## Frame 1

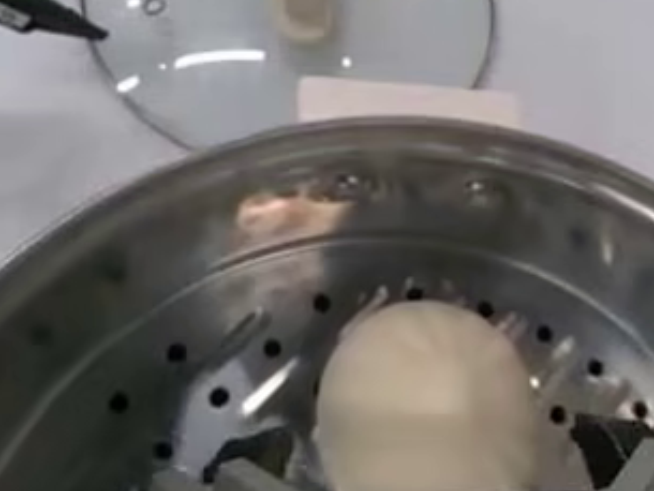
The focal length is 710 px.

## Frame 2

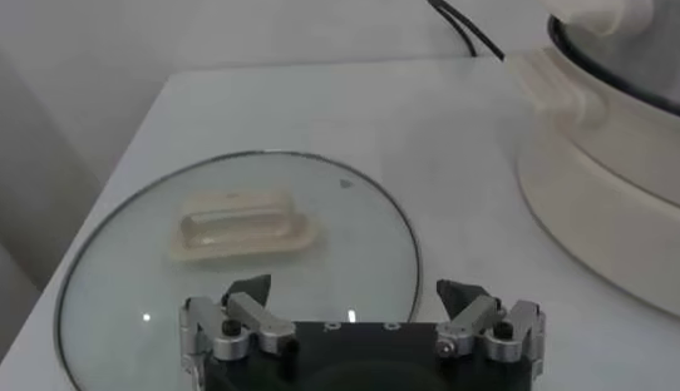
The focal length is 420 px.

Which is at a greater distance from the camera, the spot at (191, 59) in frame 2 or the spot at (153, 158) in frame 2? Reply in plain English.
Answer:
The spot at (191, 59) in frame 2, I'd say.
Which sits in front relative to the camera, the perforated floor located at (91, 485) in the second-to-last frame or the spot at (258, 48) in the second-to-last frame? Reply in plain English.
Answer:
It's the perforated floor located at (91, 485) in the second-to-last frame.
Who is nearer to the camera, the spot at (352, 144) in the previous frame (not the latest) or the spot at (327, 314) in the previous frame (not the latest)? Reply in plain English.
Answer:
That's the spot at (352, 144) in the previous frame (not the latest).
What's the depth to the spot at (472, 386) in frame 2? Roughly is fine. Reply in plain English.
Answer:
The depth is 13cm.
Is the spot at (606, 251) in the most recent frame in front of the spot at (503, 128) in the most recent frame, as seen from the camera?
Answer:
Yes.
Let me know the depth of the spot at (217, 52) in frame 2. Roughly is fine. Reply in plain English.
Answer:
57cm.
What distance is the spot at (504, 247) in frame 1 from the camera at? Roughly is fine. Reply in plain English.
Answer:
Roughly 24cm.
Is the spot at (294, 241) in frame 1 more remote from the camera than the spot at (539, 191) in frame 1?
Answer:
Yes.
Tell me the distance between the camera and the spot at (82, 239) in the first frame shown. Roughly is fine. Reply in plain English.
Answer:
I'd say 22cm.
